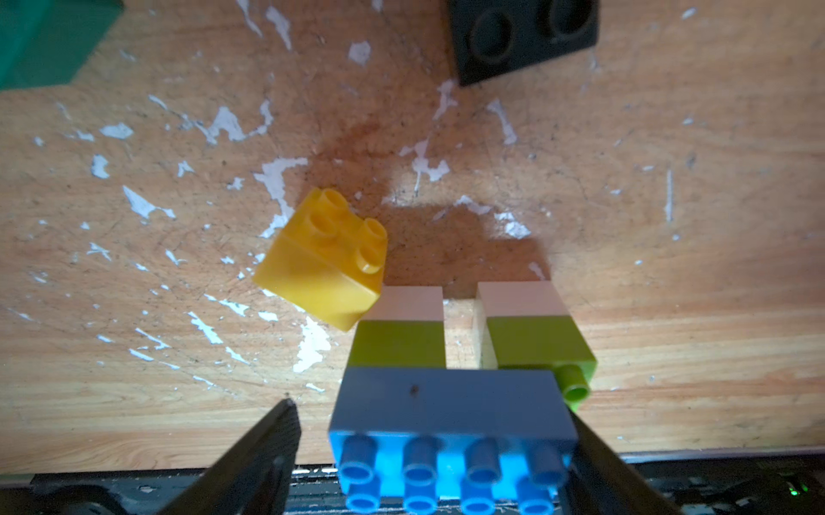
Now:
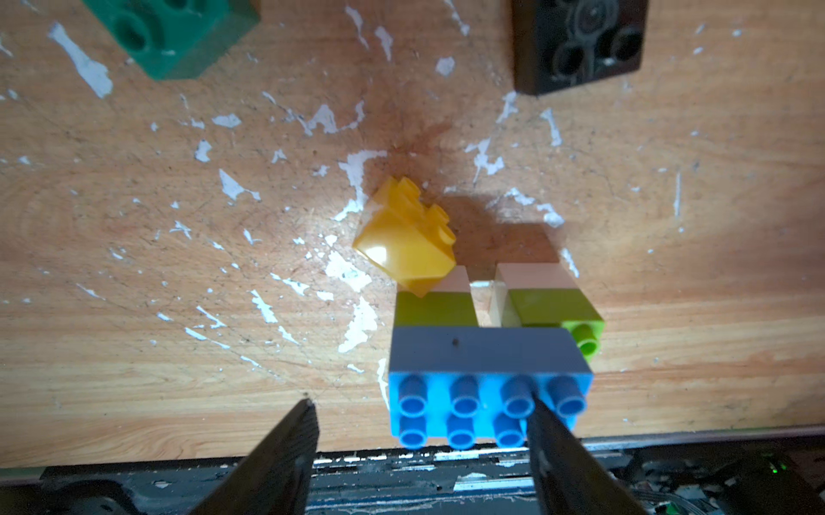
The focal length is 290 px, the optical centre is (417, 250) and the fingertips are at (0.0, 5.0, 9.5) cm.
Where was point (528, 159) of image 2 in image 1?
[478, 160]
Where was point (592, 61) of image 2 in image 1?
[527, 35]
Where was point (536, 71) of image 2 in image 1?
[457, 52]
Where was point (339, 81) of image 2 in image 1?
[235, 78]
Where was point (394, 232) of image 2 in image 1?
[295, 263]
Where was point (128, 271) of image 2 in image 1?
[56, 294]
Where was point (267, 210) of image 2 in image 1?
[185, 228]
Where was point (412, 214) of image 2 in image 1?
[318, 240]
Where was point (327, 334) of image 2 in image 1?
[278, 354]
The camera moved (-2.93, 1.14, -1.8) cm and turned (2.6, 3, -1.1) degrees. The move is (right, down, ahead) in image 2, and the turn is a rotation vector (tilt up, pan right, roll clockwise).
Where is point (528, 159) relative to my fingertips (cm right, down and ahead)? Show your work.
In image 1: (478, 160)
Lens distortion: small
Without the rotation = (478, 160) rotated by (-2.6, -3, 1.1) degrees = (463, 176)
Shift in x = 463 - 528 = -65 px
Pixels from centre = 463 - 417 = 46 px
Depth = (focal length * move right - pixels from centre * move ahead) / shift = (290 * (-2.93) - 46 * (-1.8)) / (-65) = (-849.7 - (-82.8)) / (-65) = -766.9 / (-65) = 11.8 cm
Right of the camera ≈ 4.5 cm
Down from the camera ≈ -3.5 cm
Offset = (right, down, depth) - fingertips = (4.5, -3.5, 11.8) - (0.0, 5.0, 9.5) = (4.5, -8.5, 2.3) cm
Would closing now pinch that exact spot? no
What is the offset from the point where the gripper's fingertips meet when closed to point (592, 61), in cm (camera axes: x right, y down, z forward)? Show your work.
In image 1: (527, 35)
Lens distortion: small
Without the rotation = (527, 35) rotated by (-2.6, -3, 1.1) degrees = (511, 60)
Shift in x = 511 - 592 = -81 px
Pixels from centre = 511 - 417 = 94 px
Depth = (focal length * move right - pixels from centre * move ahead) / shift = (290 * (-2.93) - 94 * (-1.8)) / (-81) = (-849.7 - (-169.2)) / (-81) = -680.5 / (-81) = 8.4 cm
Right of the camera ≈ 5.1 cm
Down from the camera ≈ -5.1 cm
Offset = (right, down, depth) - fingertips = (5.1, -5.1, 8.4) - (0.0, 5.0, 9.5) = (5.1, -10.1, -1.1) cm
Would closing now pinch that exact spot? no
